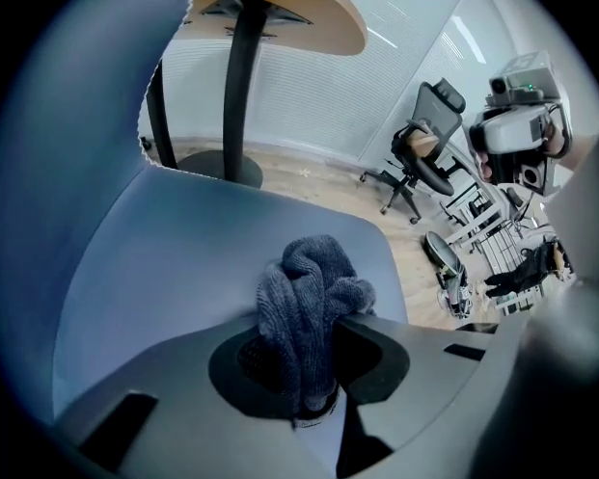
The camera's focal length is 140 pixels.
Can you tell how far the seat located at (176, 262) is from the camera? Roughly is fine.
about 0.10 m
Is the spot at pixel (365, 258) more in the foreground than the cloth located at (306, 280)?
no
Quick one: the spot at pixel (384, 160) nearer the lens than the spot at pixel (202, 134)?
no
